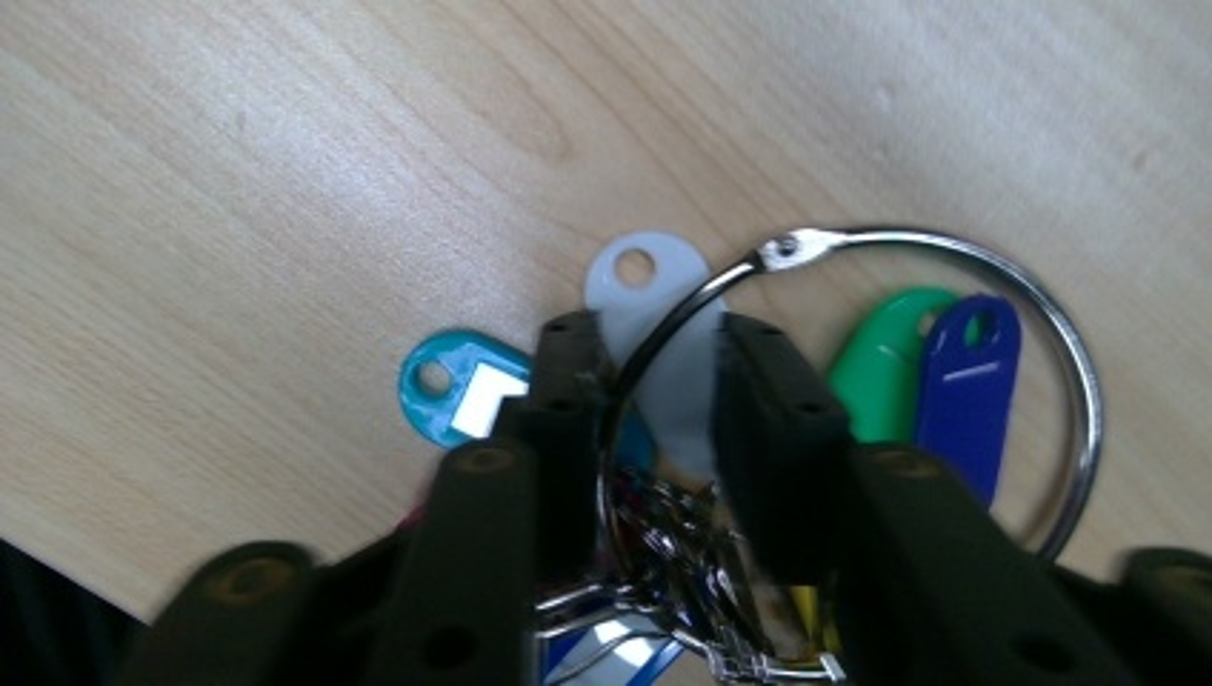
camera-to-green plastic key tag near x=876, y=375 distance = 10.4 cm
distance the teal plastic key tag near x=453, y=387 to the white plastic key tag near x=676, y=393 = 4.0 cm
